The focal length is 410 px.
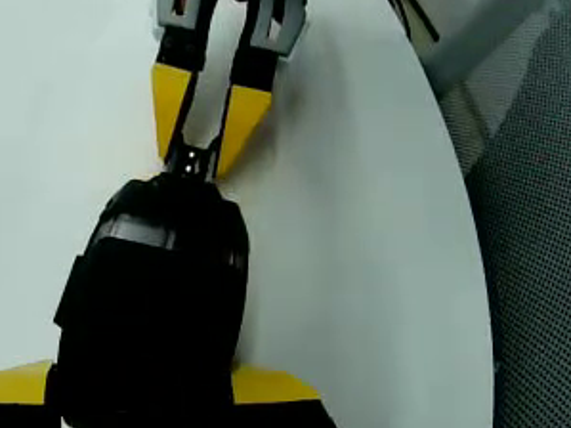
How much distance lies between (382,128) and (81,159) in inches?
7.98

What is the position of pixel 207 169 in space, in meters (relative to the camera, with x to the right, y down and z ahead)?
(-0.042, -0.024, 0.212)

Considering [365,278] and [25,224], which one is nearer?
[25,224]

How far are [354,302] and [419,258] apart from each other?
0.054 meters

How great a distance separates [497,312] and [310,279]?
208 mm

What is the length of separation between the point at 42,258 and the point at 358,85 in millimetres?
252

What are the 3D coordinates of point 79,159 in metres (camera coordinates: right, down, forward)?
(-0.110, -0.029, 0.196)

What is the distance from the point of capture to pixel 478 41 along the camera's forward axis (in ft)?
1.121

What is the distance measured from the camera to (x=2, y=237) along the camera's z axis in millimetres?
159

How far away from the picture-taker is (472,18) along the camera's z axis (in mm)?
337

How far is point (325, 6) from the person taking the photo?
37.0 cm

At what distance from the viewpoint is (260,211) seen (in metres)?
0.214

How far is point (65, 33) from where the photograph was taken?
0.249 m

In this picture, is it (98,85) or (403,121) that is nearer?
(98,85)

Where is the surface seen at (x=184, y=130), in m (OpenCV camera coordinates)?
(-0.059, -0.049, 0.229)

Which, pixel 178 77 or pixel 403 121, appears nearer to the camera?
pixel 178 77

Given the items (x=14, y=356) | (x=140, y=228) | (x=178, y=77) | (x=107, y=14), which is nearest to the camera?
(x=140, y=228)

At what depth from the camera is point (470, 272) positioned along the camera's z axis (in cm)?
23.7

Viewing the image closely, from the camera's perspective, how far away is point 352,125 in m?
0.275

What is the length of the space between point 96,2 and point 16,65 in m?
0.103

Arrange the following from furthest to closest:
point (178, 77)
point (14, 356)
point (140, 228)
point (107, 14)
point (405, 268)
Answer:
1. point (107, 14)
2. point (405, 268)
3. point (178, 77)
4. point (14, 356)
5. point (140, 228)

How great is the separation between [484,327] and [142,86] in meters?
0.262

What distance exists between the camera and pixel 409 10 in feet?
7.723
